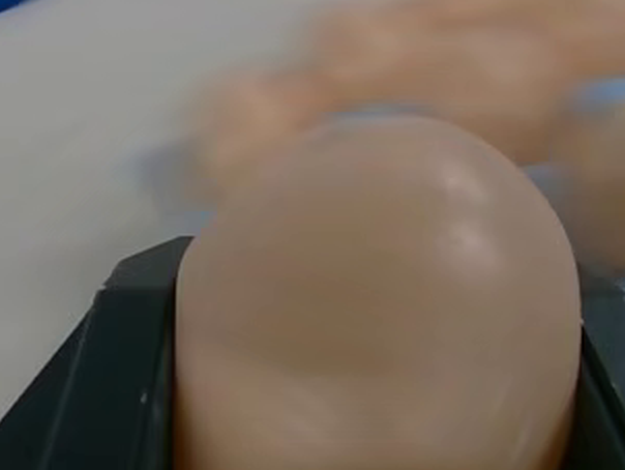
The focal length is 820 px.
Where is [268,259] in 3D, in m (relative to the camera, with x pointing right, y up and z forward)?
(-0.004, -0.002, 0.068)

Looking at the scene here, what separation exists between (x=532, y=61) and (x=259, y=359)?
16.2cm

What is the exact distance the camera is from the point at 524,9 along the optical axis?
226mm

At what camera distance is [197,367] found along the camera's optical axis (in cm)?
6.8

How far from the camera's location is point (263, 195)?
7.1cm

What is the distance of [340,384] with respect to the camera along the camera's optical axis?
6.5 cm

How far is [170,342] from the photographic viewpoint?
2.83 inches

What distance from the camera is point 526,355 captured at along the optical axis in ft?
0.22

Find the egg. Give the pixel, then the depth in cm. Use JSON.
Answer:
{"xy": [377, 359], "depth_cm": 6.5}

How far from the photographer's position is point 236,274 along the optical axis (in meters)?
0.07

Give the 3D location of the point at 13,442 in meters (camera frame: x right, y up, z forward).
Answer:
(-0.023, -0.016, 0.062)

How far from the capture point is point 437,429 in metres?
0.06
